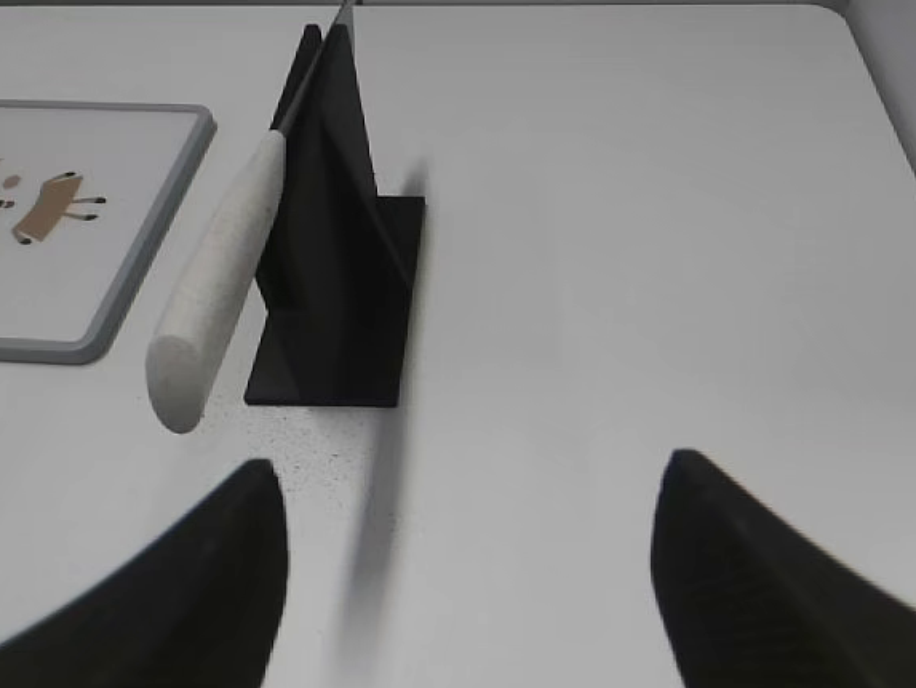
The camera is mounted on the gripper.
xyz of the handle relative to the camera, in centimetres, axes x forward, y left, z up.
25.2, 8.4, 2.7
